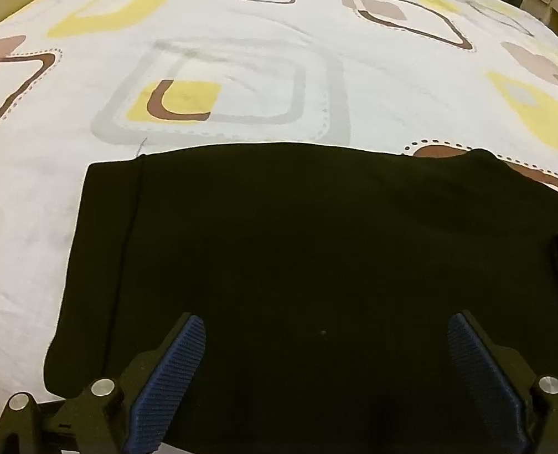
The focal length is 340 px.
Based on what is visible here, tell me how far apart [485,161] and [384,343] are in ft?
0.636

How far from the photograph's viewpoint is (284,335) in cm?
15.7

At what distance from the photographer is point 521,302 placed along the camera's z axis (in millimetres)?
172

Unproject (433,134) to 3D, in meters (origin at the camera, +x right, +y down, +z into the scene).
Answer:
(0.149, -0.092, 0.300)

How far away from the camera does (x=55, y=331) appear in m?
0.163

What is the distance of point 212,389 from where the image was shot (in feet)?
0.460

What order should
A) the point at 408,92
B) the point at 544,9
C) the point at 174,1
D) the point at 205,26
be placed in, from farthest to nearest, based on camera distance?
1. the point at 544,9
2. the point at 174,1
3. the point at 205,26
4. the point at 408,92

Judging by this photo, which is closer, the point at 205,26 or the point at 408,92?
the point at 408,92

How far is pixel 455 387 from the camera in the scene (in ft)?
0.452

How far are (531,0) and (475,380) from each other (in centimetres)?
336.7

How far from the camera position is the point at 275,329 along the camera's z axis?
0.159 meters

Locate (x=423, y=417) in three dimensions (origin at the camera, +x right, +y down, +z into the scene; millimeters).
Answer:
(64, 90, 130)

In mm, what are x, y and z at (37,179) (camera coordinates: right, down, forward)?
(-205, -38, 231)

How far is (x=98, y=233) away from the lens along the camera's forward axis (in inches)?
7.44

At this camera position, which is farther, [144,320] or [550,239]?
[550,239]

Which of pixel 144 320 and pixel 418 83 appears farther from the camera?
pixel 418 83

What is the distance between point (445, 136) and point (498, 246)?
0.147 m

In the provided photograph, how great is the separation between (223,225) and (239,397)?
0.307 ft

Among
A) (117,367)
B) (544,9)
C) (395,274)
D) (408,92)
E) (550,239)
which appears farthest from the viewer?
(544,9)

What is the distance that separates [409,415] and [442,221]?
129 millimetres

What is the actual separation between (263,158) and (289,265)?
0.270 feet

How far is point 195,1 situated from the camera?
500 millimetres

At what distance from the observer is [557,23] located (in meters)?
1.588
